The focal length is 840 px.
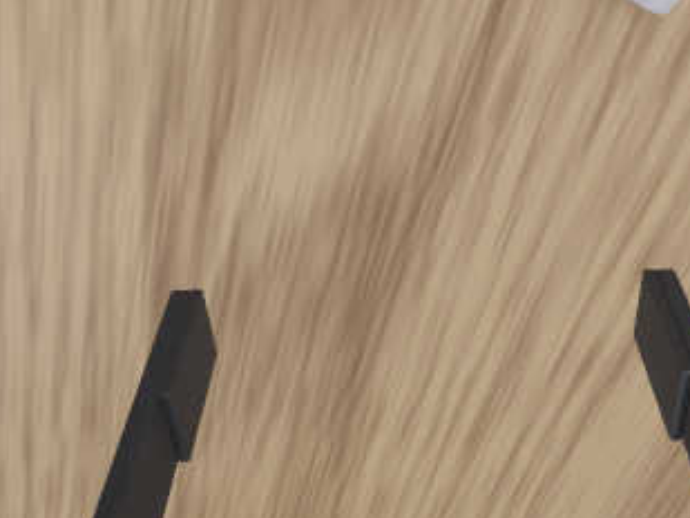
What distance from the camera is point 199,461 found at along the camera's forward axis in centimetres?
35.9

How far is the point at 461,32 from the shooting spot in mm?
242

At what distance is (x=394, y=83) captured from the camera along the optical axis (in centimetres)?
25.3

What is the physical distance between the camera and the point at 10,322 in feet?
1.043

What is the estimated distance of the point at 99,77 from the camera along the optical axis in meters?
0.257

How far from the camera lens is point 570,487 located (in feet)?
1.181

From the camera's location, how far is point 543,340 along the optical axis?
1.020 ft

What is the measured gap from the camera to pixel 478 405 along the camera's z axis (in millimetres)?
333

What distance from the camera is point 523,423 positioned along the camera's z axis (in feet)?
1.107

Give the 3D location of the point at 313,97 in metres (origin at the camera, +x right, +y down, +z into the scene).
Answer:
(-0.009, -0.050, 0.257)

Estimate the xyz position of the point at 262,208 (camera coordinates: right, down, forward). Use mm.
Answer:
(-27, -17, 283)

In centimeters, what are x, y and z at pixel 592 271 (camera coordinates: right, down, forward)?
(8.8, 0.4, 29.1)
